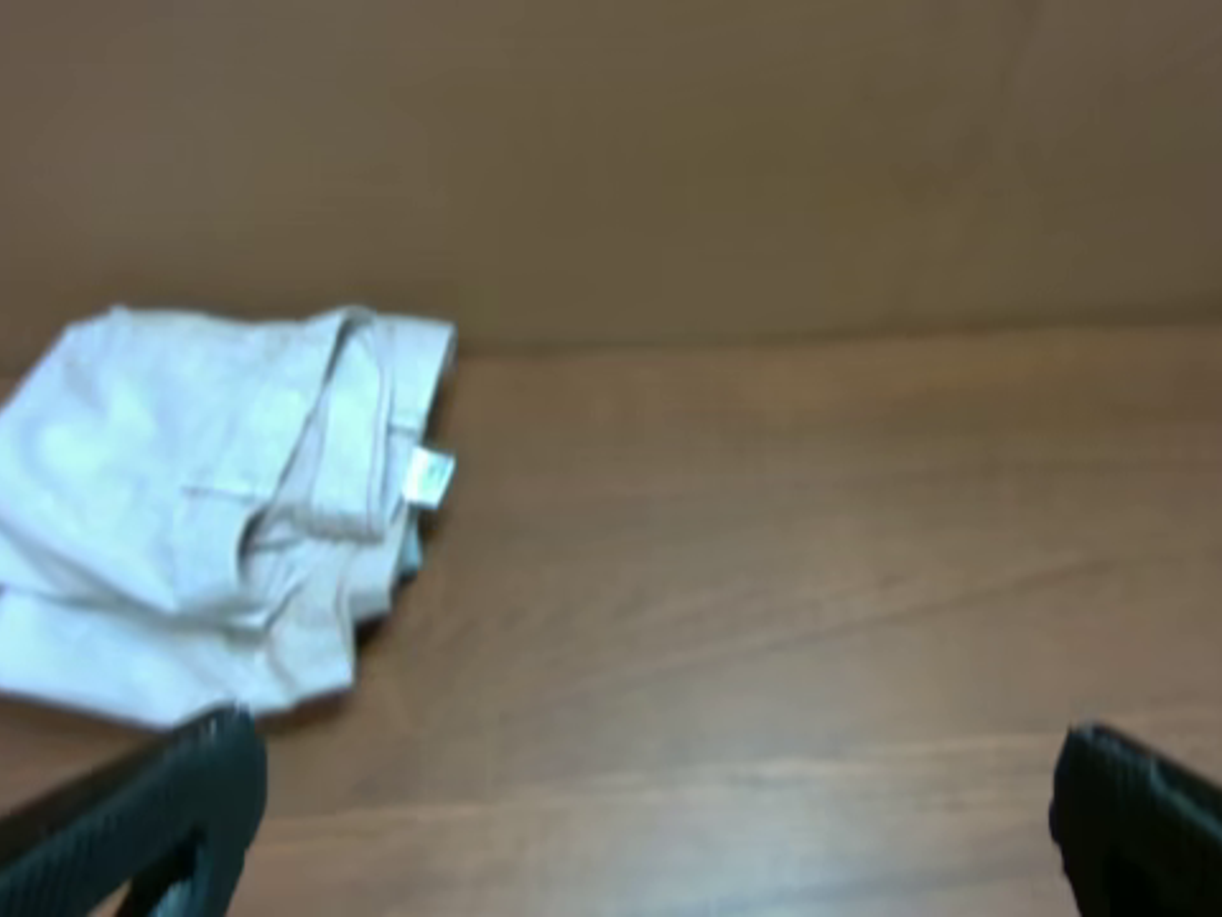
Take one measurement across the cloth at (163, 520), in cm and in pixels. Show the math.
Real span ≈ 25.7 cm
Edge pixels: (130, 719), (197, 317)
Span in pixels = sqrt((197 - 130)^2 + (719 - 317)^2) = 408 px
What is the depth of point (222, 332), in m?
0.55
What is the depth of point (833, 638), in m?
0.56
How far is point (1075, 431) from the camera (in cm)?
70.3
